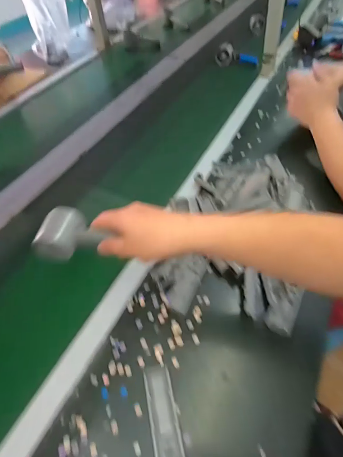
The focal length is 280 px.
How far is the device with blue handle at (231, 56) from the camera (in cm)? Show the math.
Endpoints: (215, 58), (257, 58)
Physical size ≈ 15.9 cm
Size in the image = 257 - 215 = 42 px
Depth = focal length × physical size / size in the image = 280 × 15.9 / 42 = 106.0 cm
